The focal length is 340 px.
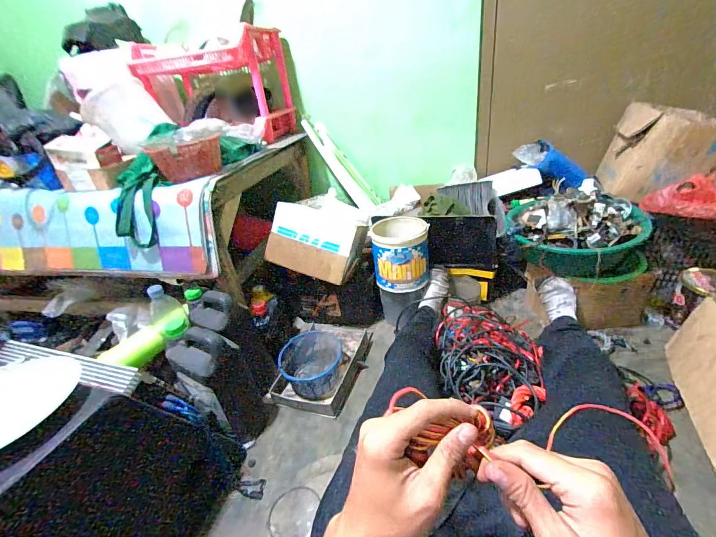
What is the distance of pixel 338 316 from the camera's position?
1.221 m

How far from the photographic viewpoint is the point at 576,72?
3.966 ft

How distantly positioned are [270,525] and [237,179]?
2.819 feet

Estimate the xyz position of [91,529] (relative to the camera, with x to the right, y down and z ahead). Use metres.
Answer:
(-0.467, 0.459, 0.605)

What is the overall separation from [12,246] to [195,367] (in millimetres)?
741

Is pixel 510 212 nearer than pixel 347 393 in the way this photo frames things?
No

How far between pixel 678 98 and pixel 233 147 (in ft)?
4.970

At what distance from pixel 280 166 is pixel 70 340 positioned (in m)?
0.957

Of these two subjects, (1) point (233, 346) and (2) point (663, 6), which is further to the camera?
(2) point (663, 6)

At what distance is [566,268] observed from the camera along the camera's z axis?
36.24 inches

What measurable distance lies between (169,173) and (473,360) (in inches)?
35.47

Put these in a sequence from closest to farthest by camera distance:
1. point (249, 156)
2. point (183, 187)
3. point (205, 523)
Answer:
point (205, 523) → point (183, 187) → point (249, 156)

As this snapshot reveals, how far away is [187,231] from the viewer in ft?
2.888

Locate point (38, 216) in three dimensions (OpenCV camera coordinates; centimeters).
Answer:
(-87.7, -14.3, 94.4)

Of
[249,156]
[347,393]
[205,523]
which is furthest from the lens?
[249,156]

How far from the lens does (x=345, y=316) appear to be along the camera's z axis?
1223 mm

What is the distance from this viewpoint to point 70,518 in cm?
57.0

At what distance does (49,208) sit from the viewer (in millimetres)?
940

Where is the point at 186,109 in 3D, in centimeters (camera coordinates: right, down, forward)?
(-66.7, -61.7, 132.5)

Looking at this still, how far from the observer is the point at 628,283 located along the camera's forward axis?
3.236 feet

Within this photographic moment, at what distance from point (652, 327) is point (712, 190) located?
1.325 feet

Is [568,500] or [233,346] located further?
[233,346]

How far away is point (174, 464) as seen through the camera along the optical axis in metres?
0.739
